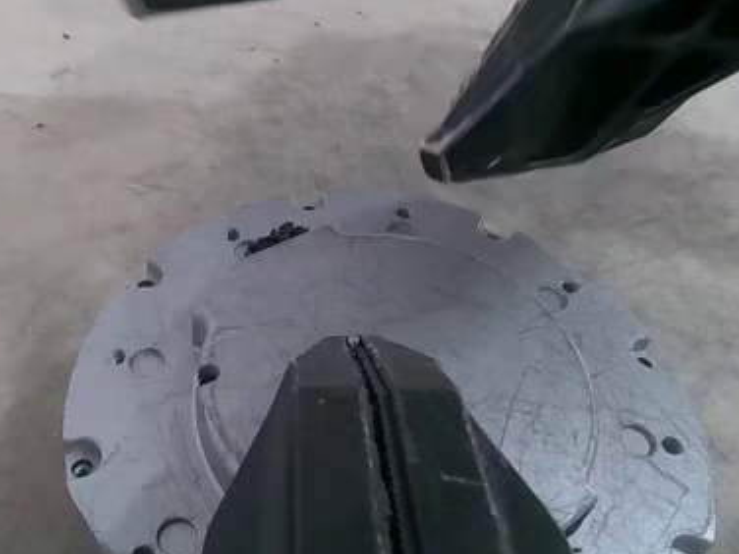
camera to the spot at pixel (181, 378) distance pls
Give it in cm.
Maybe 10.9 centimeters.
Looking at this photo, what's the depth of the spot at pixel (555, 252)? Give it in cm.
Depth: 17.8 centimeters.
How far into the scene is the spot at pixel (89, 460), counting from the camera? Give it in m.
Estimated at 0.099 meters.
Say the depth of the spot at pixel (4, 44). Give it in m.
0.201 meters or so.
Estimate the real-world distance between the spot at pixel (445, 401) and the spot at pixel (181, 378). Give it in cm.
Close to 4.7 centimeters.
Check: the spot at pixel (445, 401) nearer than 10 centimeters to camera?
yes
